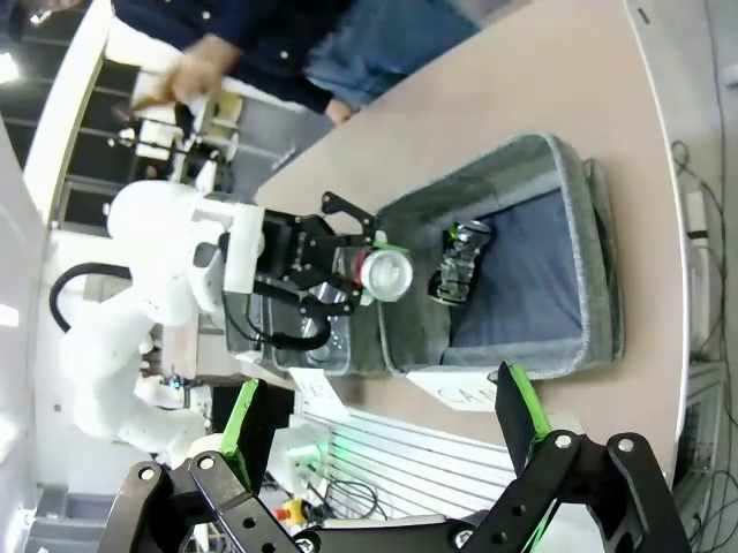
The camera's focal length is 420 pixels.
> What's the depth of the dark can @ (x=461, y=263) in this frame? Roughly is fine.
20 inches
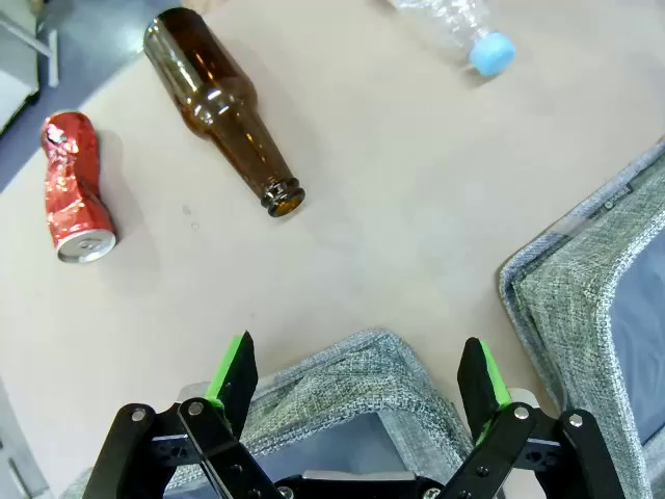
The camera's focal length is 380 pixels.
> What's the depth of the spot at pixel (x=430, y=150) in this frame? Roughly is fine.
8 inches
